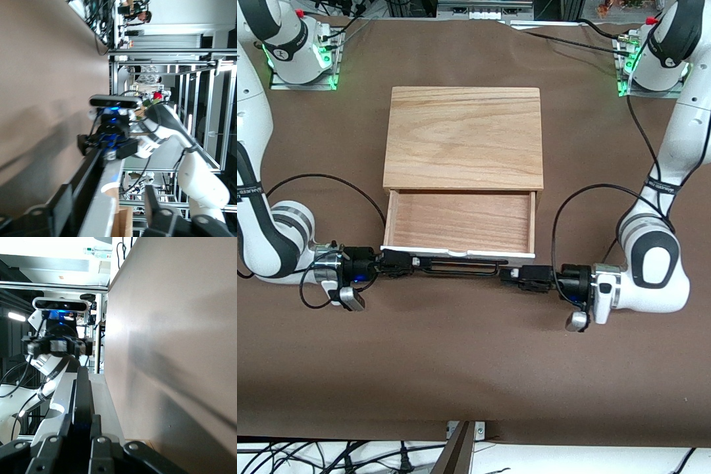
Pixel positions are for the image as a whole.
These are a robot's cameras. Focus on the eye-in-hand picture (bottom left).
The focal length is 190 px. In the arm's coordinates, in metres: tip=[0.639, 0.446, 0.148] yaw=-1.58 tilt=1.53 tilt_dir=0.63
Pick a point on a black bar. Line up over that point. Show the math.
Black bar: pixel (82, 395)
Where the gripper would land: (83, 425)
Gap right in the picture ≈ -0.005 m
Gap up in the picture ≈ 0.035 m
Picture right, in the arm's axes = (cos(yaw), sin(yaw)) = (cos(-1.58), sin(-1.58)) = (-0.009, -1.000)
Picture up, in the arm's axes = (-sin(yaw), cos(yaw)) = (1.000, -0.009)
Move = gap right × picture right + gap up × picture up = -0.005 × (-0.009, -1.000) + 0.035 × (1.000, -0.009) = (0.035, 0.005) m
Target = tip + move = (0.639, 0.446) + (0.035, 0.005) = (0.674, 0.451) m
Length of the move = √(0.035² + 0.005²) = 0.035 m
Lined up to begin with (within 0.02 m)? 0.035 ≥ 0.02, so no
